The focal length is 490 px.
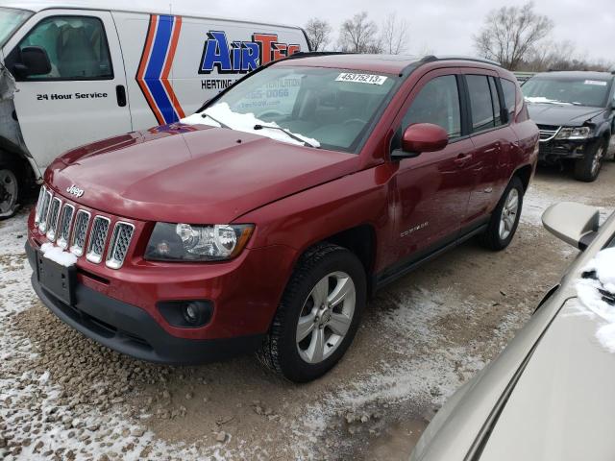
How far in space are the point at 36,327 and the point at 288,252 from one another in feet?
6.13

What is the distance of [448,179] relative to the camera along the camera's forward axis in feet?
11.2

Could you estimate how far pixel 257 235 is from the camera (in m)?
2.16

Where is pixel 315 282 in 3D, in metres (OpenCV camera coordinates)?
(0.04, 0.26, 2.46)

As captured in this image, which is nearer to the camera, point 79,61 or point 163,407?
point 163,407

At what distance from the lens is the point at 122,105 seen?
17.6 ft

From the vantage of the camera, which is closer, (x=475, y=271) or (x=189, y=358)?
(x=189, y=358)

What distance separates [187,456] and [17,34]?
425 cm

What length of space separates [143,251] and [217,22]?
187 inches

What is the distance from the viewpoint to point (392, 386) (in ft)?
9.19

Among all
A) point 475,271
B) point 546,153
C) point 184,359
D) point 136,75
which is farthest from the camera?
point 546,153

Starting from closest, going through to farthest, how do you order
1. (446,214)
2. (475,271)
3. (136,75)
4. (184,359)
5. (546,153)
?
(184,359), (446,214), (475,271), (136,75), (546,153)

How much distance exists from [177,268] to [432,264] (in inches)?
116

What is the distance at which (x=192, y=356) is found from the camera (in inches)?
86.0

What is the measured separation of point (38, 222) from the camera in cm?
271

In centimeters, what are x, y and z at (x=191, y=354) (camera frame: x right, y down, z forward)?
(-51, 55, 218)

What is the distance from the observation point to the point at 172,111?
5855 mm

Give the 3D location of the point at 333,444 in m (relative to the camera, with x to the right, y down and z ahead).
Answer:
(0.13, 1.02, 2.36)

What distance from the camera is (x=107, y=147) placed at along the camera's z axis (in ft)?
9.47

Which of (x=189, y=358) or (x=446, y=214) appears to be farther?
(x=446, y=214)

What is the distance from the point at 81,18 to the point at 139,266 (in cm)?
395

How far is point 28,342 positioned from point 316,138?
6.88 feet

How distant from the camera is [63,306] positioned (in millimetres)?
2537
